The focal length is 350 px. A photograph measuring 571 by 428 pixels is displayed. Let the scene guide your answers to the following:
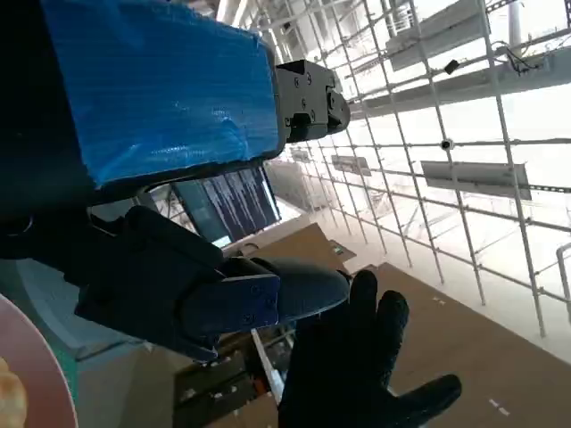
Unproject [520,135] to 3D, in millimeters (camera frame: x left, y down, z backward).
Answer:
(-1581, -543, -2320)

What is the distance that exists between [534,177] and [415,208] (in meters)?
1.353

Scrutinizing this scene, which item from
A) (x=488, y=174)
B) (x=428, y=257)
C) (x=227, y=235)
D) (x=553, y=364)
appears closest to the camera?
(x=227, y=235)

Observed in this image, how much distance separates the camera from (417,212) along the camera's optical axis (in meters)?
3.641

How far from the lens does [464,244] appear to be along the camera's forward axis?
319.8 cm

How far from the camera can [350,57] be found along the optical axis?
3.602 m

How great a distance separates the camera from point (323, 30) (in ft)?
12.586

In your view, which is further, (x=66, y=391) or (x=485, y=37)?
(x=485, y=37)

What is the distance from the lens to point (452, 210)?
3.198 m

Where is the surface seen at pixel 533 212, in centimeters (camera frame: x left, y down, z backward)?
(-177.0, -2.4, -246.8)

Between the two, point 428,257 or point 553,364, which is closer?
point 553,364

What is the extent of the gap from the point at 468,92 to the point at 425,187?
1.118 m

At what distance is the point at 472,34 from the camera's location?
2.259 meters

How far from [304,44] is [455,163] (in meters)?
2.361

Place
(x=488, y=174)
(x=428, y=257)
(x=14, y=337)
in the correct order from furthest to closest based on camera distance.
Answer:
(x=428, y=257), (x=488, y=174), (x=14, y=337)

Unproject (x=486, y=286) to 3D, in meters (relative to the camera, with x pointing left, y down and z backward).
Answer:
(-1.713, 0.599, -2.942)

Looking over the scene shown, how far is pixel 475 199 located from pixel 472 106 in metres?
0.783

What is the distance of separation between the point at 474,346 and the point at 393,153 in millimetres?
2052

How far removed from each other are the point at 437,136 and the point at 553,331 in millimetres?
1661

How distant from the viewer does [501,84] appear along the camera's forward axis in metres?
2.214

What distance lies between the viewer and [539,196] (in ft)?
7.805

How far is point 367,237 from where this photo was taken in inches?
181.77

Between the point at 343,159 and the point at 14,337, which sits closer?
the point at 14,337
